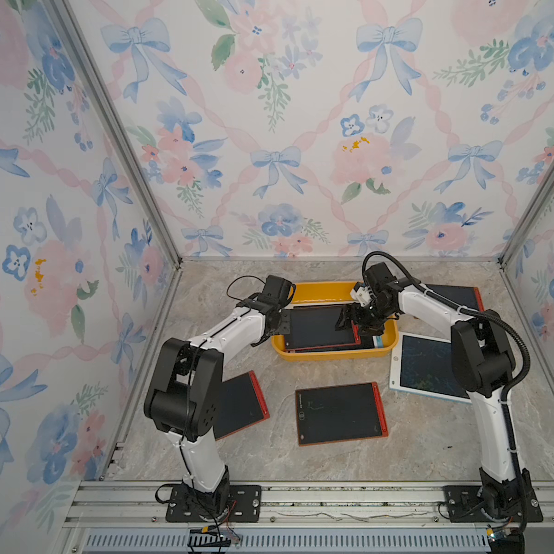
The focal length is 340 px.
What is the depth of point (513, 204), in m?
1.089
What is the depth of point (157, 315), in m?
1.135
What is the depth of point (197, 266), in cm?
121.9
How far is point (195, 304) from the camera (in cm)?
111.0
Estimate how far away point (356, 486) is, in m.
0.788
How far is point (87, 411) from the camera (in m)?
0.801
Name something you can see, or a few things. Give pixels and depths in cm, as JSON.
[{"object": "aluminium front rail frame", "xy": [295, 519], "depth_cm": 74.4}]
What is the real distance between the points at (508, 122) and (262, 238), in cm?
79.7
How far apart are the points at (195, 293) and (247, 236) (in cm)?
26.1
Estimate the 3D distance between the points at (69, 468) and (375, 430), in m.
0.688
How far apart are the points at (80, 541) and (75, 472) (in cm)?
13.5
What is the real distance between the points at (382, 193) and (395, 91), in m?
0.290
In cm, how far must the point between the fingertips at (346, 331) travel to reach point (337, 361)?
8.8
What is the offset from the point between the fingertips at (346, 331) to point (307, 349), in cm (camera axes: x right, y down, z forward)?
-11.2, 4.8, -2.0
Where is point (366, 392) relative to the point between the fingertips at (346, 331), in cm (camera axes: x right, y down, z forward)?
5.0, 15.4, -7.4
